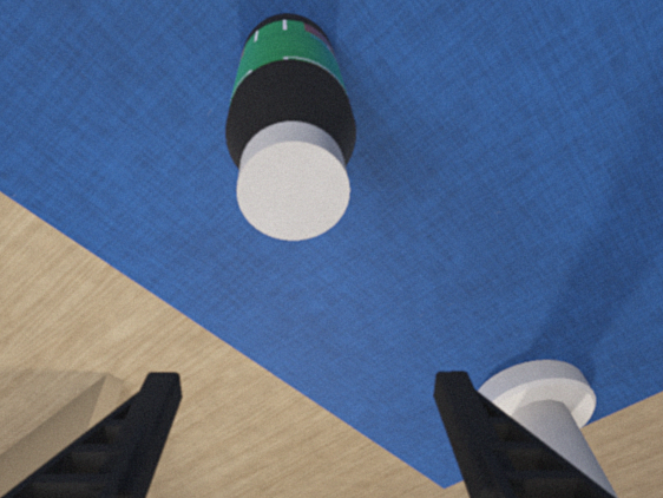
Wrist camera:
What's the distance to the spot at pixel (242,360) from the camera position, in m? 1.533m
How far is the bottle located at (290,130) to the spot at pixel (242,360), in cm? 148.3cm
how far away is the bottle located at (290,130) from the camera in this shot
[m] 0.127m
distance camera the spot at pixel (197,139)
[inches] 9.7in
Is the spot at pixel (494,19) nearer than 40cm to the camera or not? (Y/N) Y
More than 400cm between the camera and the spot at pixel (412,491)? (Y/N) N
